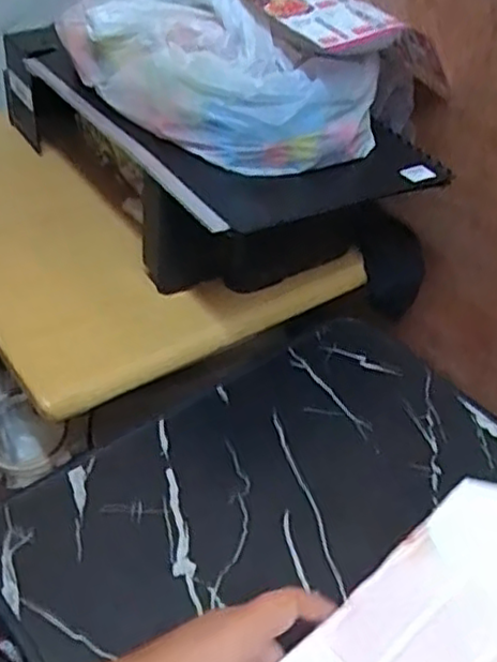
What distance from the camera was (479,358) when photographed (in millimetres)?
743

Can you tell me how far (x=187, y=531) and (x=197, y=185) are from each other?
25.8 centimetres

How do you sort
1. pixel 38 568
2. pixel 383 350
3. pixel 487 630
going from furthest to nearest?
pixel 383 350 > pixel 38 568 > pixel 487 630

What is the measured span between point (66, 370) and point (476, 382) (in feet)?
1.45

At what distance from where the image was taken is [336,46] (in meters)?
0.54

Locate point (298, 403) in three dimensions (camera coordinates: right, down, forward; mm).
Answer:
(41, 59, 587)

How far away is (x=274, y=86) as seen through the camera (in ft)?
1.81

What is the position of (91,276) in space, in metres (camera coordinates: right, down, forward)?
(-0.137, -0.048, 0.625)

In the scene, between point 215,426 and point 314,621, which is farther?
point 215,426

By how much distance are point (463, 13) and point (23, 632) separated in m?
0.61

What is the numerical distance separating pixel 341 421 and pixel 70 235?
314 mm

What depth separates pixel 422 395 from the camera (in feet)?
1.99

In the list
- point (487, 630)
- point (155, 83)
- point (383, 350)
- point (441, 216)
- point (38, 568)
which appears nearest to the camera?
point (487, 630)

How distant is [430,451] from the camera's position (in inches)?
22.46

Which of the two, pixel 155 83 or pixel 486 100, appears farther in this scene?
pixel 486 100

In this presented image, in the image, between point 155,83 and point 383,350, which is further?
point 383,350

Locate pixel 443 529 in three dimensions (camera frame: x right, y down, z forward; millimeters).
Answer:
(110, 112, 408)

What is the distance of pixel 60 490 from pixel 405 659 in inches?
10.13

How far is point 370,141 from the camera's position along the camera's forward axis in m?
0.61

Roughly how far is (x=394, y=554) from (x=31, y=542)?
0.772 ft

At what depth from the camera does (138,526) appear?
0.49m

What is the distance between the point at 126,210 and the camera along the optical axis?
697mm

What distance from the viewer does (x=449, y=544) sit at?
0.40 m
